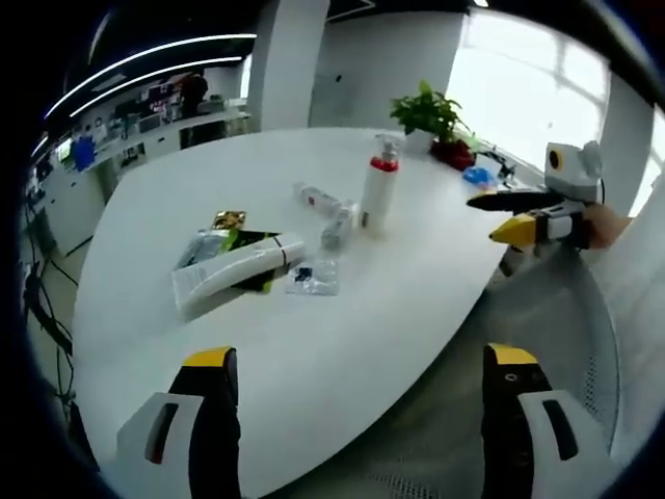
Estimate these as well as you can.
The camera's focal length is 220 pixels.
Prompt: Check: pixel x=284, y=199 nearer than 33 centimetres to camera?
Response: No

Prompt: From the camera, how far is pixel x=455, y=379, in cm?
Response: The camera is 20.2 centimetres from pixel x=455, y=379.

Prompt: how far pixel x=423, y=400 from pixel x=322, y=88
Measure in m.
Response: 3.728 metres or so.

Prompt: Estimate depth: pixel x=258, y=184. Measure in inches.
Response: Depth: 18.4 inches.

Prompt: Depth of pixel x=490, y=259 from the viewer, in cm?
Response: That's 39.0 centimetres.

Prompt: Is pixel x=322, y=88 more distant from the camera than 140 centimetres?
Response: Yes

